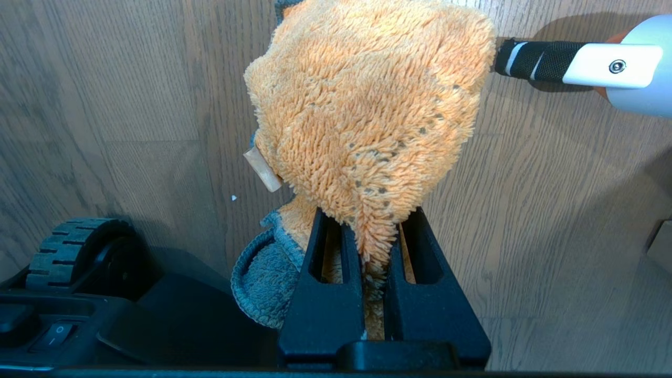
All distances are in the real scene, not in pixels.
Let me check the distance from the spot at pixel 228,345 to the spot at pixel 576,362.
The estimated distance from the spot at pixel 576,362 to the spot at pixel 228,345 is 586 mm.
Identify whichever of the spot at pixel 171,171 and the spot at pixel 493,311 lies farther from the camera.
Comparing how far the spot at pixel 171,171 and the spot at pixel 493,311 are from the camera, the farther is the spot at pixel 493,311.
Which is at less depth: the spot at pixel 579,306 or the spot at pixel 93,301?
Between the spot at pixel 579,306 and the spot at pixel 93,301, the one that comes first in depth is the spot at pixel 93,301.
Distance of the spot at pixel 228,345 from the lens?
The camera is separated from the spot at pixel 228,345 by 429 mm.
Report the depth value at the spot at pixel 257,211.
The spot at pixel 257,211 appears at a camera distance of 466 mm.
